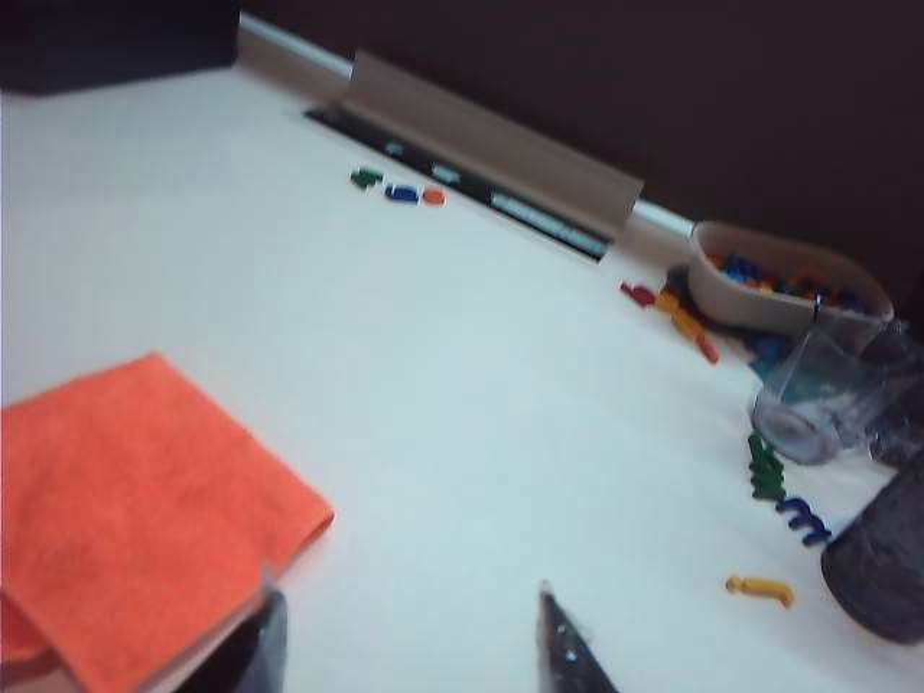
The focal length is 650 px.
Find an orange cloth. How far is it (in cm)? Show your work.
Location: (149, 508)
Opposite edges: (13, 603), (226, 415)
Span in pixels = sqrt((226 - 13)^2 + (603 - 415)^2) = 284 px
Actual span ≈ 13.8 cm
Depth = focal length * actual span / span in pixels = 650 * 13.8 / 284 = 31.6 cm
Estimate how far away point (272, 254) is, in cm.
53.6
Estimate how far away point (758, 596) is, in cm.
40.3
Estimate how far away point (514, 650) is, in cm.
34.0
